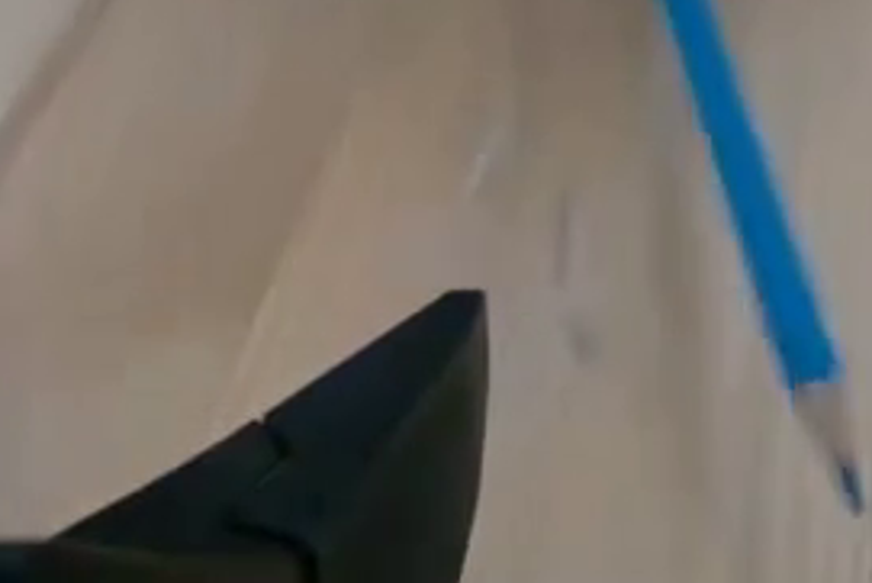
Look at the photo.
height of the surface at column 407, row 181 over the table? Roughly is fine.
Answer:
around 0 centimeters
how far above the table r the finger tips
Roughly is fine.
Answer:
around 5 centimeters
